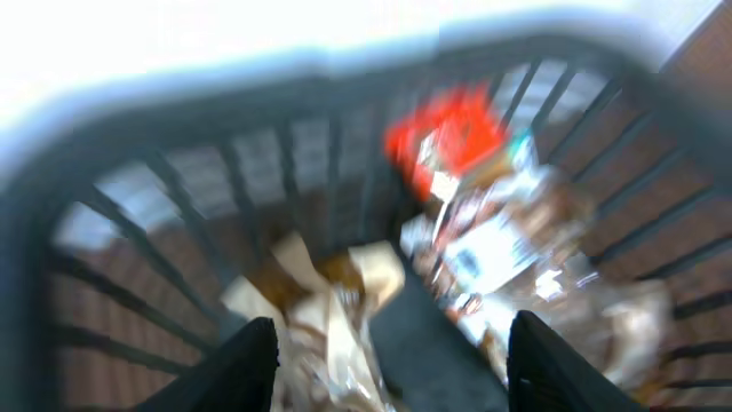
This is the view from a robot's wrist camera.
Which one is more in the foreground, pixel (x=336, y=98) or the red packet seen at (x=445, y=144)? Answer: pixel (x=336, y=98)
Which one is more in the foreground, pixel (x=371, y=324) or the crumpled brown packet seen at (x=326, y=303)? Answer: crumpled brown packet seen at (x=326, y=303)
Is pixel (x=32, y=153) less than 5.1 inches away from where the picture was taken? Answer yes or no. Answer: No.
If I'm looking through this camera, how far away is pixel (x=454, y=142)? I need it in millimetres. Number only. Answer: 282
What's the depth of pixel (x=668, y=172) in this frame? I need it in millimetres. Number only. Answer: 284
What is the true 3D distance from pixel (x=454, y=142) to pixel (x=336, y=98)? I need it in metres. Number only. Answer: 0.098
